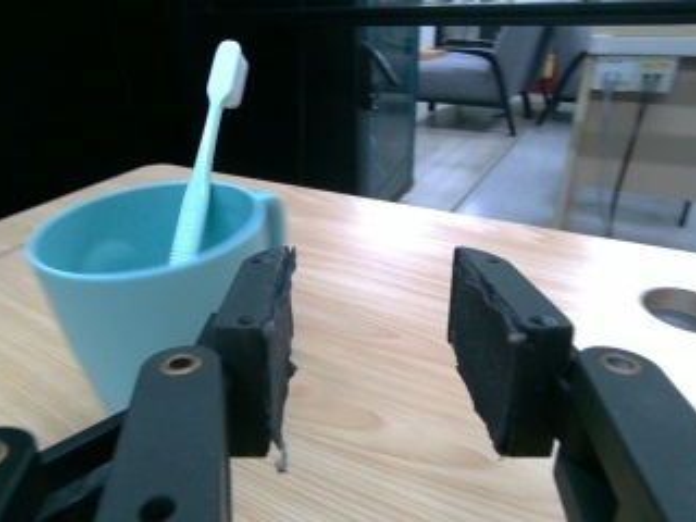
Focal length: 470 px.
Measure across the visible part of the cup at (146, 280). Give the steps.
True span ≈ 11.1 cm
Edge pixels: (62, 327), (281, 206)
Apparent span = √((281 − 62)² + (327 − 206)²) = 250 px
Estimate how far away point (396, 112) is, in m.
1.759
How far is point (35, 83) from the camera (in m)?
1.079
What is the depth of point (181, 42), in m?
1.293
